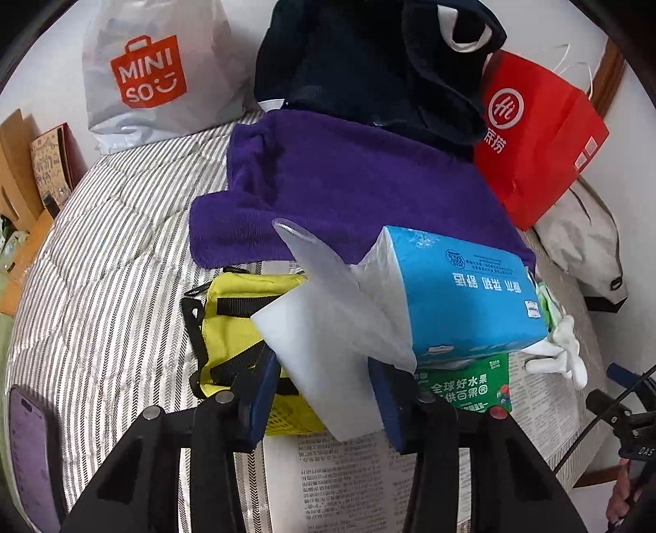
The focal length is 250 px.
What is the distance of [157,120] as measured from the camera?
218 millimetres

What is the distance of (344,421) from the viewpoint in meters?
0.111

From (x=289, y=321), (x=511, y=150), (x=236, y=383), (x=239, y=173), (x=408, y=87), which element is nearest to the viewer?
(x=236, y=383)

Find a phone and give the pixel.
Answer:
(29,451)

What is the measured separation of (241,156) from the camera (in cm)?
19.2

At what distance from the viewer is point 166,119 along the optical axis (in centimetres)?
22.4

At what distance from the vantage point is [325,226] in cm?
17.7

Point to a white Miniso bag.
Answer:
(151,74)

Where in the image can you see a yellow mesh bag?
(238,328)

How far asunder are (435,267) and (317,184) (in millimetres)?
157

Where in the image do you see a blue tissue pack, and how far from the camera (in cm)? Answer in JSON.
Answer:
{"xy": [463, 295], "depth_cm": 13.9}

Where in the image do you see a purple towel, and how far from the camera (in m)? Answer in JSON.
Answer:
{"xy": [349, 184], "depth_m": 0.259}

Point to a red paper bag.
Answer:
[540,135]

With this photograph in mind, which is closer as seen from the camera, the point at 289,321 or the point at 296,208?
the point at 289,321

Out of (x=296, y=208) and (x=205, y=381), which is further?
(x=296, y=208)

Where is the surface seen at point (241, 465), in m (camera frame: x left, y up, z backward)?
(0.049, -0.107, -0.114)

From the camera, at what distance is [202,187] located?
0.222 m

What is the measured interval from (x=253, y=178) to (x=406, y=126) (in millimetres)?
243

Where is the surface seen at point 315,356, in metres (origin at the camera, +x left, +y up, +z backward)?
(0.004, -0.032, -0.111)

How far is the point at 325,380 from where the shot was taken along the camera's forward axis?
111 millimetres

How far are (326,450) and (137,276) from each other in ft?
0.615

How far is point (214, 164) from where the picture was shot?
24.6 cm

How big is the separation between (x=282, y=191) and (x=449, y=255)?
161mm
